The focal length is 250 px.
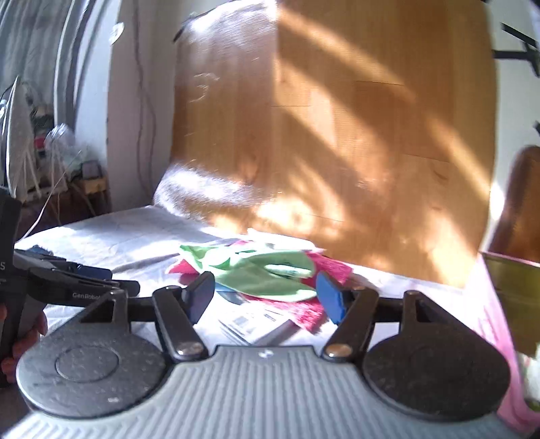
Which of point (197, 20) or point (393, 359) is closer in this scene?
point (393, 359)

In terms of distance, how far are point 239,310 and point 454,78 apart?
47.9 centimetres

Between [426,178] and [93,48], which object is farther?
[93,48]

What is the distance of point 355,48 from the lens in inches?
13.79

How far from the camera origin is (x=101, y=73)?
576mm

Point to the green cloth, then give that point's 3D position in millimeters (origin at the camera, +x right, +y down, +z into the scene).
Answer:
[267, 272], at (3, 64, 284)

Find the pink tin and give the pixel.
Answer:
(510, 290)

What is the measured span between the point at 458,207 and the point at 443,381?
0.428 meters

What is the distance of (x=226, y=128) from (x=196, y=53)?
0.241 m

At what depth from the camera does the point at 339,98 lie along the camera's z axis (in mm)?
403

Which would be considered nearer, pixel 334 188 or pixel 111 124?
pixel 334 188

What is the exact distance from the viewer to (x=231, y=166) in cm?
58.3

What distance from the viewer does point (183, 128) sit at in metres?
0.639

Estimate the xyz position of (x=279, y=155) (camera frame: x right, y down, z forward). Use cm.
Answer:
(3.1, -12.5, 50.8)

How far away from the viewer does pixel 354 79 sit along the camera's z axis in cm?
37.4

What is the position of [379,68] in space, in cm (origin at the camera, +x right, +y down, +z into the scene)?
(19.7, -25.2, 34.4)

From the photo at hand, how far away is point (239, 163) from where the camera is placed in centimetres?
56.9

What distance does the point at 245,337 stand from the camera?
0.222 meters

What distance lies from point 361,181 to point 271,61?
300 mm
